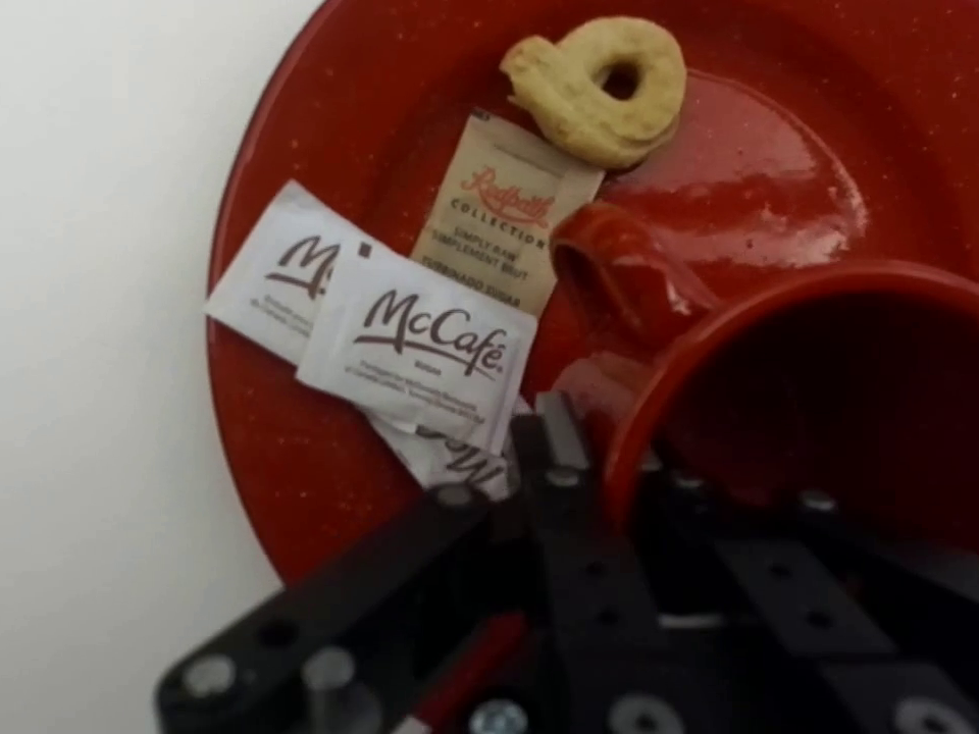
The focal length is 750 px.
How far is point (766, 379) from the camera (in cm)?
21.7
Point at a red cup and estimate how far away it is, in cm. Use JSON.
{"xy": [930, 441], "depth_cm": 17.5}
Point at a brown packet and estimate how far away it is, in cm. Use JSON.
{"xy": [517, 185], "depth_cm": 21.5}
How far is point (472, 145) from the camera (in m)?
0.213
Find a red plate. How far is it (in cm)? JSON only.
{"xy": [871, 144], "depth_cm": 22.9}
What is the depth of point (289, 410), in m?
0.200
